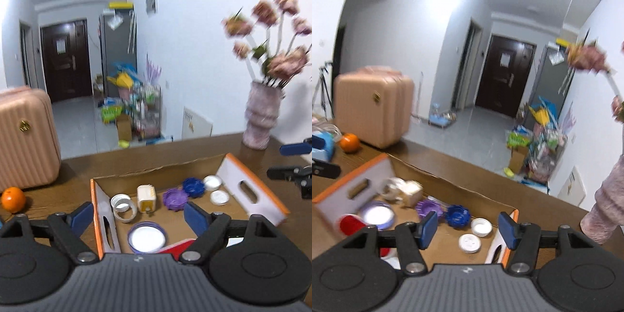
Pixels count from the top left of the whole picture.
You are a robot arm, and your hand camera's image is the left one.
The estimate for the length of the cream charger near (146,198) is 5.8 cm.
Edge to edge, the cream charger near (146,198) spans 3.7 cm.
